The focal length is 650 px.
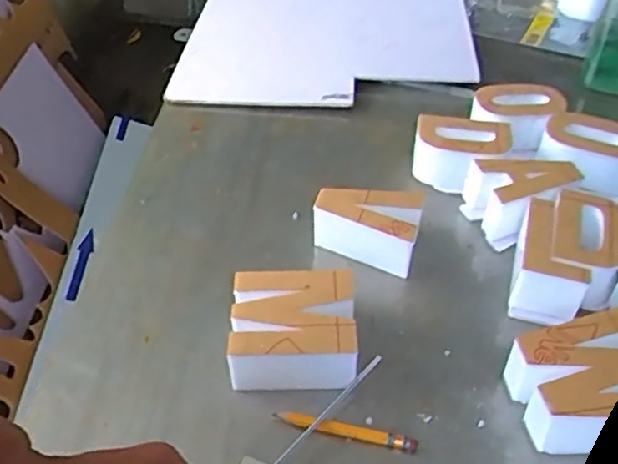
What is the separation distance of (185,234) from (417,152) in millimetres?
216

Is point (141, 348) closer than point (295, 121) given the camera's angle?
Yes

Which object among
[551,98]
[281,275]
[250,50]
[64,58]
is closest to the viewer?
[281,275]

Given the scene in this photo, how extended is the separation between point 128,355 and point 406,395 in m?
0.197

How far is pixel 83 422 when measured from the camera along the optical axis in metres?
0.422

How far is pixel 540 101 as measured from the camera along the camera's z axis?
2.086ft

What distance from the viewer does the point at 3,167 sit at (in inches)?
56.82

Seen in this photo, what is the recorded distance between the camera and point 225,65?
146.7cm

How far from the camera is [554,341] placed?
416 millimetres

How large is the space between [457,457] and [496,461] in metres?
0.025

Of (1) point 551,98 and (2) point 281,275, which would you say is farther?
(1) point 551,98

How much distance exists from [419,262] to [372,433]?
0.172 meters

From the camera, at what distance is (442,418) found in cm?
42.5

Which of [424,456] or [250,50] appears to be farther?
[250,50]

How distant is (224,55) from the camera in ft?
4.772

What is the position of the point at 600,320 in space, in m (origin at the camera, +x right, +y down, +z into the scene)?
(0.194, 0.059, 0.429)

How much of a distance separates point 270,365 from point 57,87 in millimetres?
1502

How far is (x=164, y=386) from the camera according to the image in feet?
1.452

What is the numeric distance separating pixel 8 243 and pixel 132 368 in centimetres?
110.7

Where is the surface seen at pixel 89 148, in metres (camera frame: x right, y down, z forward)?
(-0.597, -0.226, 1.759)

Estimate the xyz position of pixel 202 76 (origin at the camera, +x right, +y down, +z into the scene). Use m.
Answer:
(-0.245, -0.359, 1.487)

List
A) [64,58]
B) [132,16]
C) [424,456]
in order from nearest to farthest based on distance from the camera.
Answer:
[424,456], [64,58], [132,16]

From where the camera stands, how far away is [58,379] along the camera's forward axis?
440 mm
